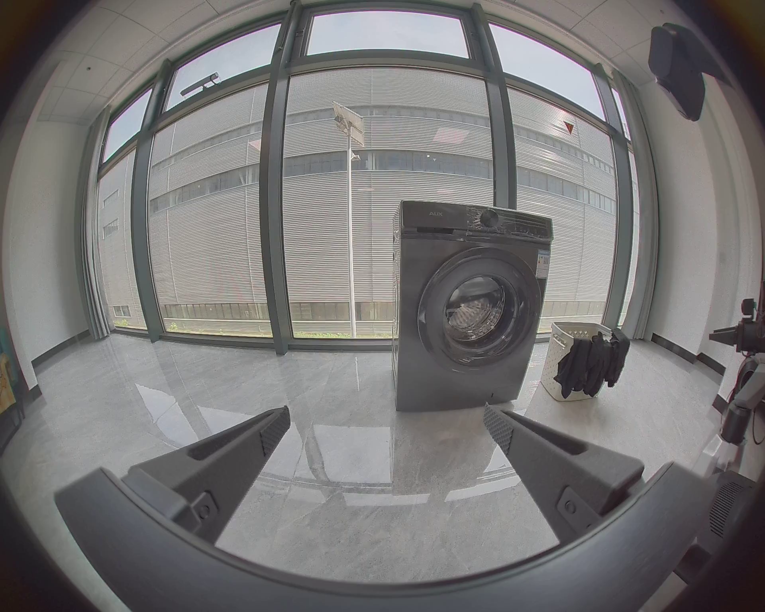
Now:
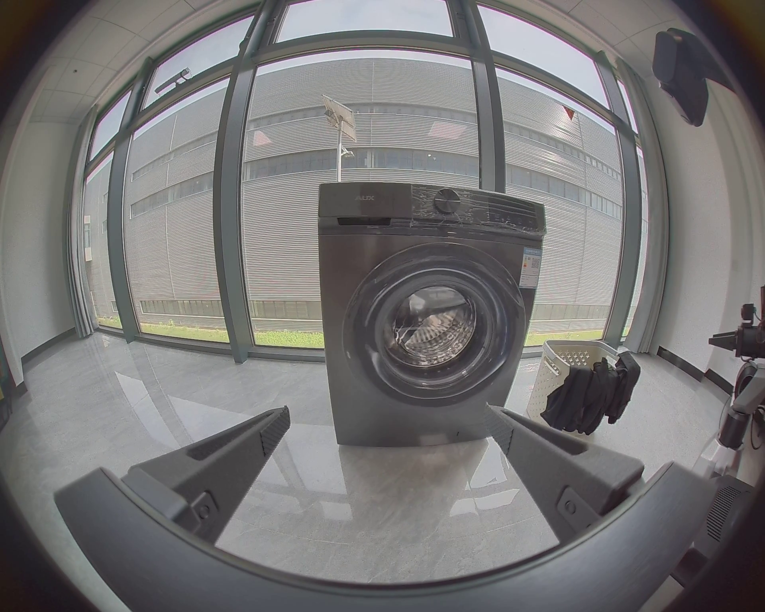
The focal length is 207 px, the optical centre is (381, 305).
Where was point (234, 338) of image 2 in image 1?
[278, 331]
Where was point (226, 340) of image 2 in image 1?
[265, 334]
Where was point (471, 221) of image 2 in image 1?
[505, 232]
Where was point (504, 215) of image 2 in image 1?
[525, 227]
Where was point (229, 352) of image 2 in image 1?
[269, 345]
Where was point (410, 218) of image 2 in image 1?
[466, 230]
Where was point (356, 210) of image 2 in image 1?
[429, 223]
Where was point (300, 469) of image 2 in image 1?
[367, 435]
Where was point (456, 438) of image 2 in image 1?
[489, 400]
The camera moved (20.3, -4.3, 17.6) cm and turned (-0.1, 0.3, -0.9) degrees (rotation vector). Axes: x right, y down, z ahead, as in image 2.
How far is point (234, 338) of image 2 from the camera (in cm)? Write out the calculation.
Match in image 1: (278, 331)
Lens distortion: too large to triangulate
Depth ~ 109.4 cm
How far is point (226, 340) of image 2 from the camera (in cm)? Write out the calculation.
Match in image 1: (265, 334)
Lens distortion: too large to triangulate
Depth ~ 125.9 cm
